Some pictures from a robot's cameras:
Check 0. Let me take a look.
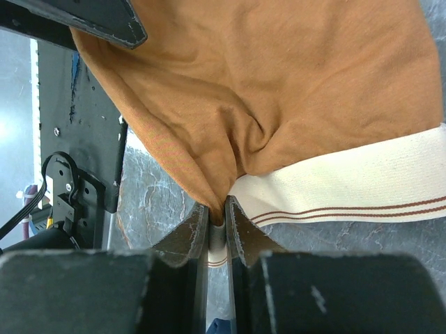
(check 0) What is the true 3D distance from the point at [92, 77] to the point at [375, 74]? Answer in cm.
21.1 centimetres
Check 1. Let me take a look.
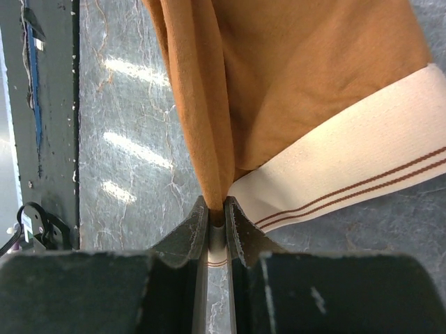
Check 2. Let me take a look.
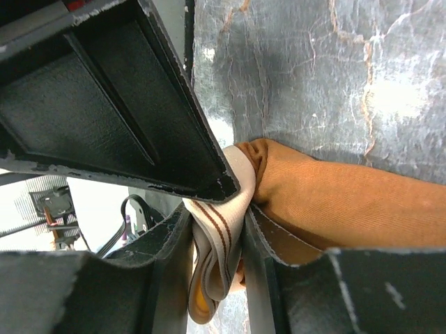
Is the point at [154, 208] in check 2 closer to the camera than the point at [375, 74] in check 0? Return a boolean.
false
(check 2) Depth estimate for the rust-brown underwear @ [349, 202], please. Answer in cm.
9.8 centimetres
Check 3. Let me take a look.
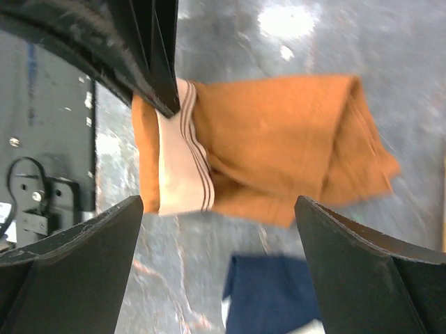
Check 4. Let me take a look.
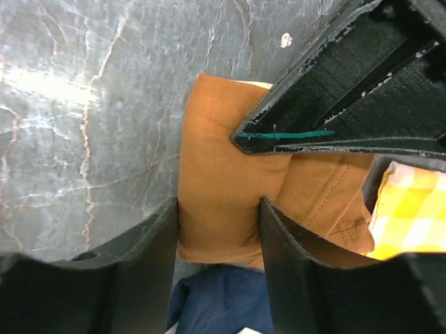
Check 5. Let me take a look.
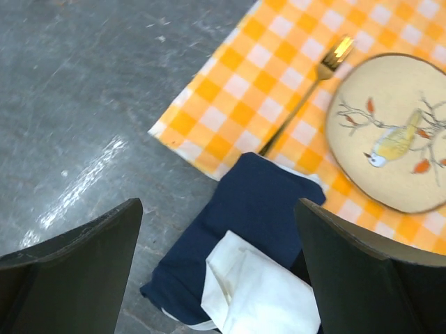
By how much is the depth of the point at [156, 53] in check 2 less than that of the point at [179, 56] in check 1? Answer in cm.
2.2 centimetres
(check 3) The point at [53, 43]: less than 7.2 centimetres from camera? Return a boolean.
false
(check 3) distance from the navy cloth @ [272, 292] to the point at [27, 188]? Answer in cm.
23.6 centimetres
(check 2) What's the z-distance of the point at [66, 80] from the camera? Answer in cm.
8.2 centimetres
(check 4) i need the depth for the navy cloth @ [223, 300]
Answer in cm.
18.0 centimetres
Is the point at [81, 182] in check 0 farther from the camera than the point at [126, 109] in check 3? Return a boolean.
true
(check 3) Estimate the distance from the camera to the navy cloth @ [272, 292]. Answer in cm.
19.0 centimetres
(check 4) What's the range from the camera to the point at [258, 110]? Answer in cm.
10.9 centimetres
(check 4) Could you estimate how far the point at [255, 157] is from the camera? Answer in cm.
12.7 centimetres
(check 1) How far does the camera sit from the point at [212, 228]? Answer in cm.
12.5 centimetres
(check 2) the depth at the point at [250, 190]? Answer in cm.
12.1 centimetres
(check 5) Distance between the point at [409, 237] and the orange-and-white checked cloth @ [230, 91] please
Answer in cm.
28.6 centimetres
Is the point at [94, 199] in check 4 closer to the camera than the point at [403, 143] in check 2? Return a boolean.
false
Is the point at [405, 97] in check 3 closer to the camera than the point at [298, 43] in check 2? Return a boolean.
false
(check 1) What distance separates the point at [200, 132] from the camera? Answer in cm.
11.5 centimetres
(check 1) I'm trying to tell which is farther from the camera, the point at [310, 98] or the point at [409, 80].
the point at [310, 98]
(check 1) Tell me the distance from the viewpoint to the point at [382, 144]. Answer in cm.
10.8 centimetres
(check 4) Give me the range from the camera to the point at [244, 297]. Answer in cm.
18.4 centimetres
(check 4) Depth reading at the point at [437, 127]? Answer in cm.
9.4 centimetres
